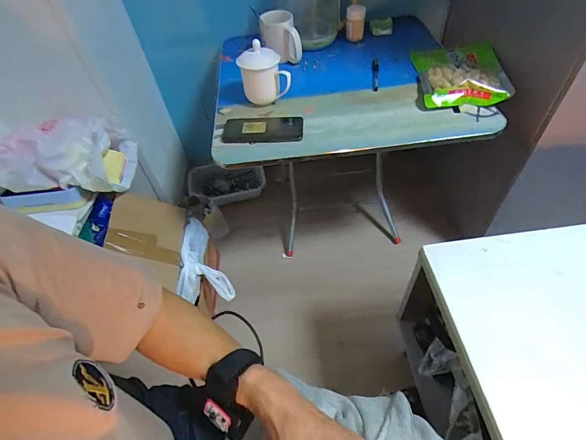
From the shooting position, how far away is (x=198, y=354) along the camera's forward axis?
0.365m

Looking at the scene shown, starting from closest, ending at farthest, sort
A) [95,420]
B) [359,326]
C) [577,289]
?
1. [95,420]
2. [577,289]
3. [359,326]

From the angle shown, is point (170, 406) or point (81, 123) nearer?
point (170, 406)

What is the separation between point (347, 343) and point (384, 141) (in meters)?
0.552

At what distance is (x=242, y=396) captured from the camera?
1.119 feet

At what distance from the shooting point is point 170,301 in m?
0.388

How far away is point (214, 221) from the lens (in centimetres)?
109.6

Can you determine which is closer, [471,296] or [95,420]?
[95,420]

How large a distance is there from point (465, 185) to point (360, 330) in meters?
0.550

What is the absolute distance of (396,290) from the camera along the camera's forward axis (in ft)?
3.218

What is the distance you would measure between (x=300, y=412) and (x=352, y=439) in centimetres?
5.2

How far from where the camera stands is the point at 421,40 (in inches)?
33.50

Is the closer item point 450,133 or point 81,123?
point 450,133

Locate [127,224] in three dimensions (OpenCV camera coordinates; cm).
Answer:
(-40.4, 1.1, 83.1)

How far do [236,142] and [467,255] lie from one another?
0.473 meters

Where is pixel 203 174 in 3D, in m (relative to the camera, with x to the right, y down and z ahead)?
(-0.323, -0.166, 1.234)

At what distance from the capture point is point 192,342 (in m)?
0.369

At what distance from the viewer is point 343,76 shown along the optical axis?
0.876 meters

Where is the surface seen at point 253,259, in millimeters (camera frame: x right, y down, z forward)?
(-132, 132, 1124)

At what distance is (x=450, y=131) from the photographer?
2.151 feet

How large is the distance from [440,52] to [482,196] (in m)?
0.461

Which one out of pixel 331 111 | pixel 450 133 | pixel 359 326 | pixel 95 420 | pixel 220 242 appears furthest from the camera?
pixel 220 242

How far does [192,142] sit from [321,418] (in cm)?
110.0
